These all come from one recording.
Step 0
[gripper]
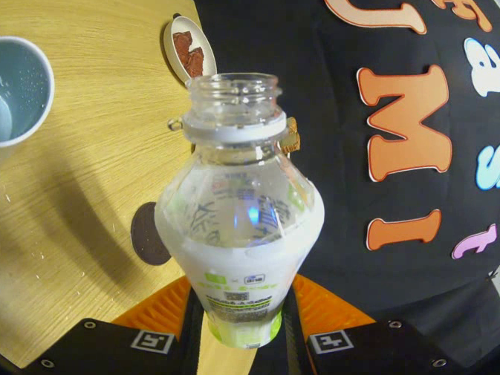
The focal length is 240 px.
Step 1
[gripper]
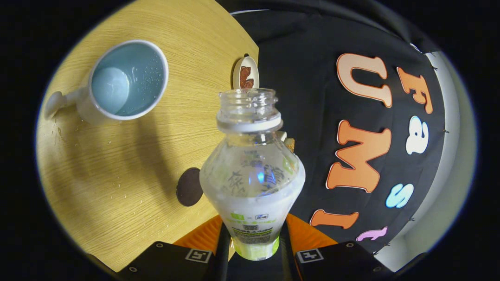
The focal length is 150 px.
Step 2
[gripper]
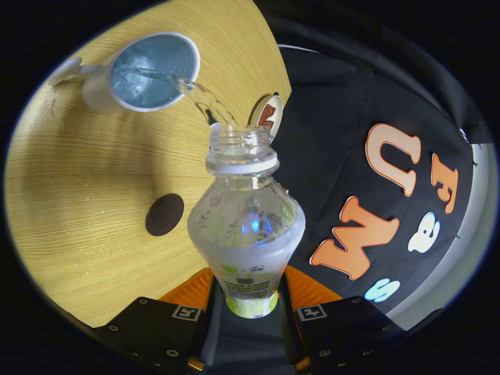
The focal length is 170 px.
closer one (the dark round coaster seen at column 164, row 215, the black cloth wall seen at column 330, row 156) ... the dark round coaster
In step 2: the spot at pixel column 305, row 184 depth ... 637 mm
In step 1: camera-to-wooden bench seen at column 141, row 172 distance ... 203 mm
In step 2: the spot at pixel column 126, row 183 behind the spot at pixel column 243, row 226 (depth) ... 135 mm
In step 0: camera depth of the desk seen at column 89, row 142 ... 252 mm
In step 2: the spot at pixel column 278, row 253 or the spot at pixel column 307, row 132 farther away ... the spot at pixel column 307, row 132
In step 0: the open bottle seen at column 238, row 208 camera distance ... 75 mm
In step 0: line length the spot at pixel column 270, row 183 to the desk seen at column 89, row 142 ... 276 mm
